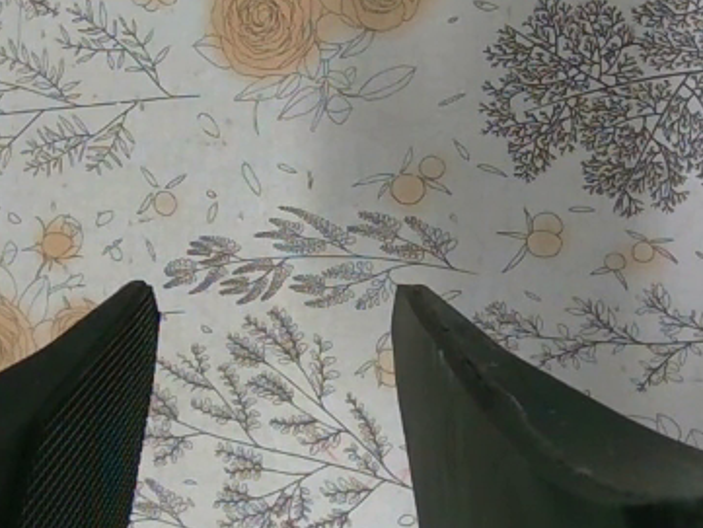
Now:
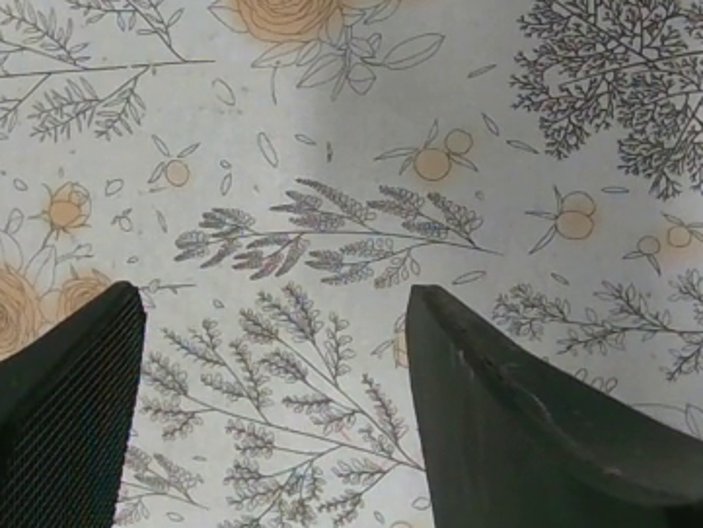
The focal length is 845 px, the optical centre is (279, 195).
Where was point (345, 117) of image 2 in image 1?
[324, 146]
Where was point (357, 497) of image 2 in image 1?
[344, 516]
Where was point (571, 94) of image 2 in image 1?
[536, 119]
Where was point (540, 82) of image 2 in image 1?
[507, 109]
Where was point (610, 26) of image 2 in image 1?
[570, 55]
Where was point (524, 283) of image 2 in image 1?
[499, 301]
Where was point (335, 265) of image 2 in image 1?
[318, 289]
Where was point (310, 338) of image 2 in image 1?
[295, 359]
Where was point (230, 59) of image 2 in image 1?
[214, 93]
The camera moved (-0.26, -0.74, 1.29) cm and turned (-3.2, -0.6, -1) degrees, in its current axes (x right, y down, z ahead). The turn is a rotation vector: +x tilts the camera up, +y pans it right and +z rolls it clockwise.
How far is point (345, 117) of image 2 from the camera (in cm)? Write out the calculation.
Match in image 1: (324, 146)
Lens distortion: small
Without the rotation = (324, 146) rotated by (3.2, 0.6, 1) degrees = (334, 99)
Disparity in y = 99 - 117 = -18 px
Pixels from centre = 99 - 195 = -96 px
Depth = (focal length * move down - pixels from centre * move ahead) / disparity = (845 * (-0.74) - (-96) * 1.29) / (-18) = (-625.3 - (-123.84)) / (-18) = -501.46 / (-18) = 27.9 cm
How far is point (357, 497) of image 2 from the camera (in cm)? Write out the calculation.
Match in image 1: (344, 516)
Lens distortion: small
Without the rotation = (344, 516) rotated by (3.2, 0.6, 1) degrees = (346, 464)
Disparity in y = 464 - 497 = -33 px
Pixels from centre = 464 - 195 = 269 px
Depth = (focal length * move down - pixels from centre * move ahead) / disparity = (845 * (-0.74) - 269 * 1.29) / (-33) = (-625.3 - 347.01) / (-33) = -972.31 / (-33) = 29.5 cm
